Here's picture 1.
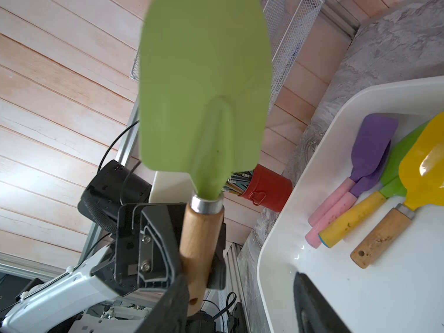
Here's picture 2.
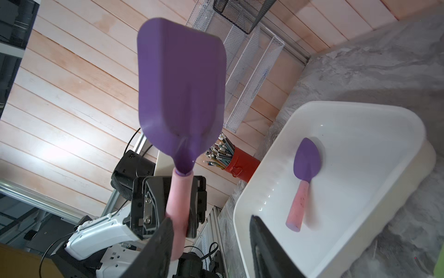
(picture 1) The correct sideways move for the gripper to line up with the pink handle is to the right.
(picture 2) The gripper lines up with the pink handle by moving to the right.
